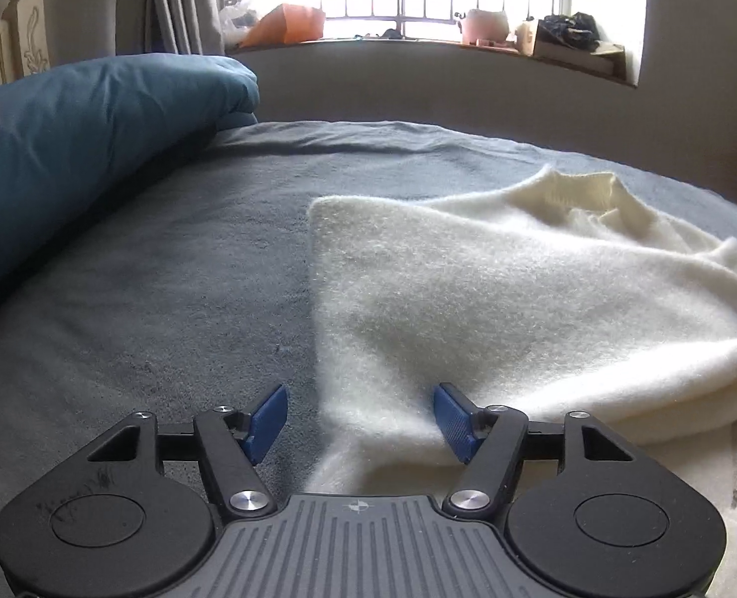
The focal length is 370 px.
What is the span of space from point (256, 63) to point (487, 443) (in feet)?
4.378

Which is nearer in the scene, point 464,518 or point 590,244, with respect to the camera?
point 464,518

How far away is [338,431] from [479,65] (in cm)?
119.4

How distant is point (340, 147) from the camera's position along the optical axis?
0.457 m

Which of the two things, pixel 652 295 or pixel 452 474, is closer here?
pixel 452 474

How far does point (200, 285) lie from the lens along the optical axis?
243 millimetres

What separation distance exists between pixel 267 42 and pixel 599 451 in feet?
4.622

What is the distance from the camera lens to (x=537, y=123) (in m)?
1.028

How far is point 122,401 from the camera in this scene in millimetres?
166

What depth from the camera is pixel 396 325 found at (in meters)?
0.168

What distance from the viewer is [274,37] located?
1.023 m

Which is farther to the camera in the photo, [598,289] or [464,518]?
[598,289]

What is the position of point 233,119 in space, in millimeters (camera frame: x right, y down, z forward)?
(-215, -289, 520)

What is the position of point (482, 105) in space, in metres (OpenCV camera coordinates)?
(0.365, -0.619, 1.033)

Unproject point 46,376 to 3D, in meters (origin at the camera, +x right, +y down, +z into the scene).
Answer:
(-0.211, 0.050, 0.171)

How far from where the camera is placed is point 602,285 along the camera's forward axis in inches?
7.45

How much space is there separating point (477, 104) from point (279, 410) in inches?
46.60

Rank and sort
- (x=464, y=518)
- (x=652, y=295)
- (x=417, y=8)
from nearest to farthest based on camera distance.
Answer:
1. (x=464, y=518)
2. (x=652, y=295)
3. (x=417, y=8)

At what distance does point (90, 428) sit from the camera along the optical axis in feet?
0.491

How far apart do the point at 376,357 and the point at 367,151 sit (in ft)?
1.188

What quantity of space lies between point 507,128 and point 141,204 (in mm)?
1094

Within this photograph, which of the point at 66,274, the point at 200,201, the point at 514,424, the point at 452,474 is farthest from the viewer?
the point at 200,201

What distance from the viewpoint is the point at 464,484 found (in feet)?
0.230
